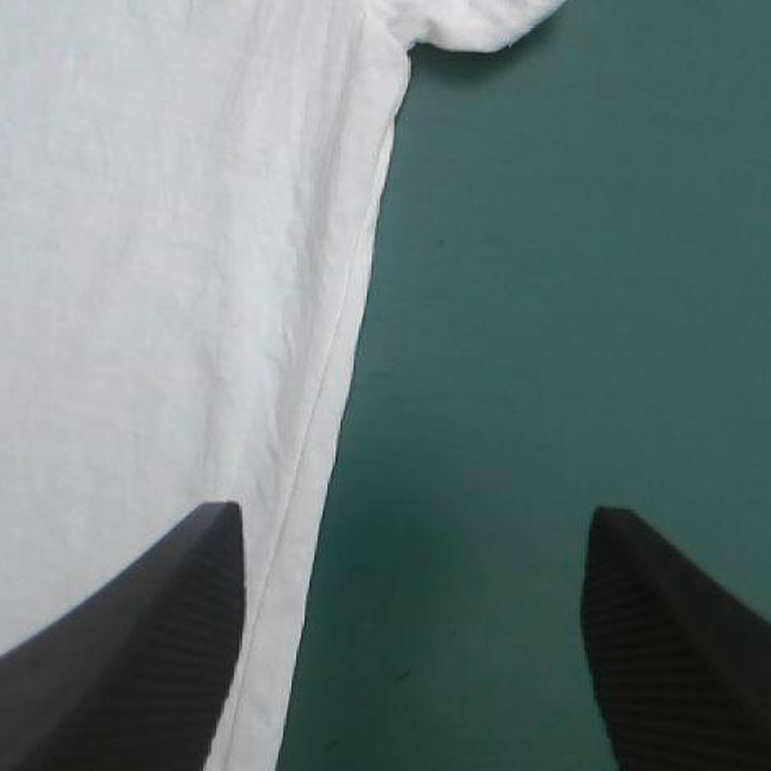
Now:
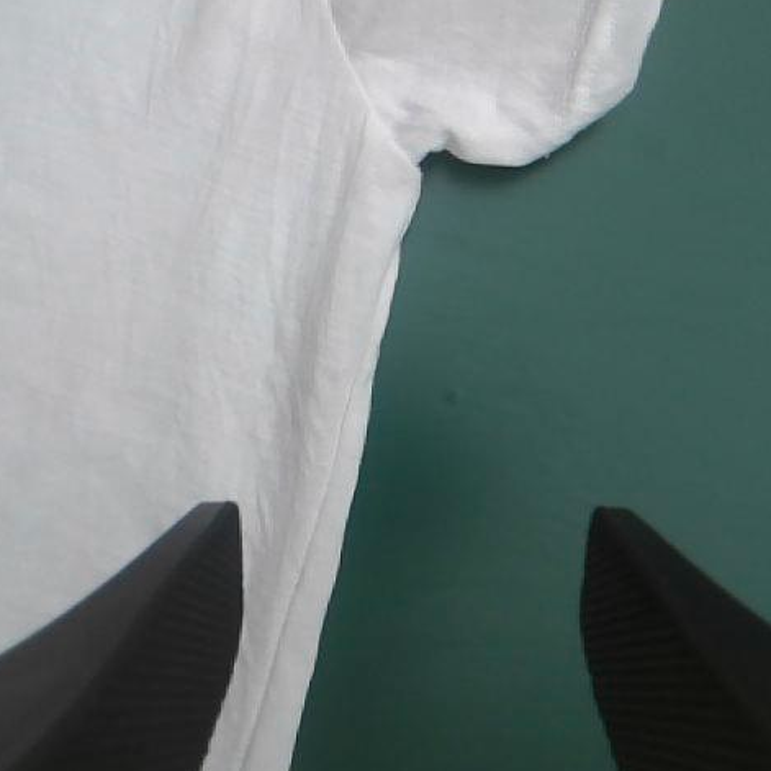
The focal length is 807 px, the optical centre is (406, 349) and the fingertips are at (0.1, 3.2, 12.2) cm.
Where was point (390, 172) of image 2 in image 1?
[384, 56]
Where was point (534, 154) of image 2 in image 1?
[501, 41]
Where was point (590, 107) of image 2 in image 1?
[542, 1]
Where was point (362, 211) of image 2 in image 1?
[362, 91]
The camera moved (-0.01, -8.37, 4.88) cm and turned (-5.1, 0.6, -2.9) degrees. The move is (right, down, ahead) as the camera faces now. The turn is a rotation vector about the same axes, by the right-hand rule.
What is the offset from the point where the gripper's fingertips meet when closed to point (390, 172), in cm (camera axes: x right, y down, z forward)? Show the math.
Same point in image 1: (384, 56)
Lens distortion: small
Without the rotation = (384, 56) rotated by (5.1, -0.6, 2.9) degrees = (392, -29)
Parallax in y = -29 − 172 = -201 px
Pixels from centre = -29 − 349 = -378 px
Depth = (focal length × move down − pixels from centre × move ahead) / parallax = (807 × (-8.37) − (-378) × 4.88) / (-201) = (-6754.59 − (-1844.64)) / (-201) = -4909.95 / (-201) = 24.4 cm
Right of the camera = (x − centre x) × depth / focal length = (390 − 406) × 24.4 / 807 = -0.5 cm
Down from the camera = (y − centre y) × depth / focal length = (172 − 349) × 24.4 / 807 = -5.4 cm
From the fingertips = (right, down, depth) − fingertips = (-0.5, -5.4, 24.4) − (0.1, 3.2, 12.2) = (-0.6, -8.6, 12.2) cm
Between the fingers? no
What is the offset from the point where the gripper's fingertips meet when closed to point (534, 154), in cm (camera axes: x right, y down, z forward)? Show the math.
Same point in image 1: (501, 41)
Lens distortion: small
Without the rotation = (501, 41) rotated by (5.1, -0.6, 2.9) degrees = (514, -39)
Parallax in y = -39 − 154 = -193 px
Pixels from centre = -39 − 349 = -388 px
Depth = (focal length × move down − pixels from centre × move ahead) / parallax = (807 × (-8.37) − (-388) × 4.88) / (-193) = (-6754.59 − (-1893.44)) / (-193) = -4861.15 / (-193) = 25.2 cm
Right of the camera = (x − centre x) × depth / focal length = (534 − 406) × 25.2 / 807 = 4.0 cm
Down from the camera = (y − centre y) × depth / focal length = (154 − 349) × 25.2 / 807 = -6.1 cm
From the fingertips = (right, down, depth) − fingertips = (4.0, -6.1, 25.2) − (0.1, 3.2, 12.2) = (3.9, -9.3, 13.0) cm
Between the fingers? no
